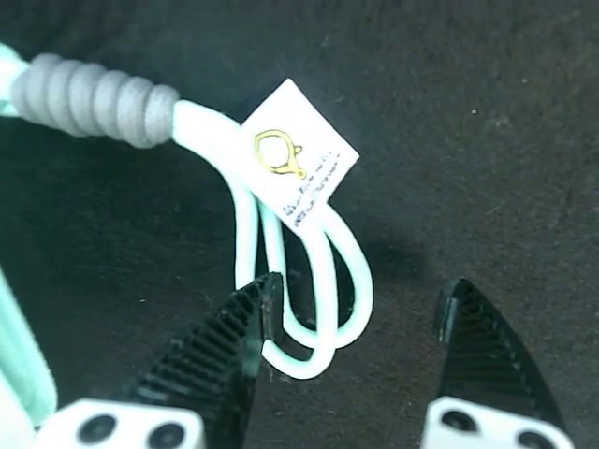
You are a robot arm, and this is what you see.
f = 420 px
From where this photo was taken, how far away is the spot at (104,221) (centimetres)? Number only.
14.3
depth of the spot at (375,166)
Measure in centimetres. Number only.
12.7
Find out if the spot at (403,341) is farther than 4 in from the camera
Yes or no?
yes
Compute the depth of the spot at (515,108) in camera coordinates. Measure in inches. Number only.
4.7
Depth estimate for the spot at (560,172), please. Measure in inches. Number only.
5.0
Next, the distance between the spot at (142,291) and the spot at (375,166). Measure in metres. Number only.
0.095
